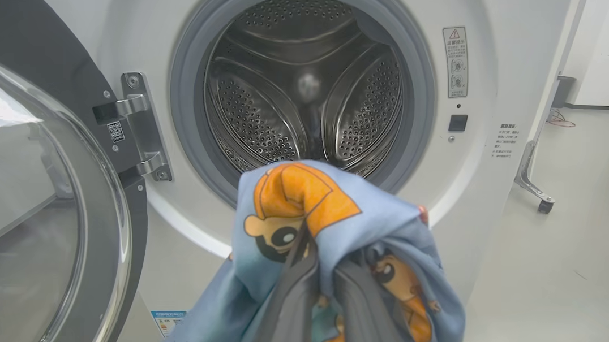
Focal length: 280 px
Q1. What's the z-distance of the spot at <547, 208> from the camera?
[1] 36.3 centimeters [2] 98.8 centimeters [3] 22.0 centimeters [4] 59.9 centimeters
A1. 2

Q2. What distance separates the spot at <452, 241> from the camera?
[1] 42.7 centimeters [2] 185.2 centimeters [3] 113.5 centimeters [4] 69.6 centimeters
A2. 1

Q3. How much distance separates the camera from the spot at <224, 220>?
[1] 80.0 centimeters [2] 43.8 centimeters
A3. 2

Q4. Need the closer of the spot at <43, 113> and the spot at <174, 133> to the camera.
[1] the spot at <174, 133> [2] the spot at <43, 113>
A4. 2

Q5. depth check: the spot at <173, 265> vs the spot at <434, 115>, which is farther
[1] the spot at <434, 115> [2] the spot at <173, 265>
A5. 2

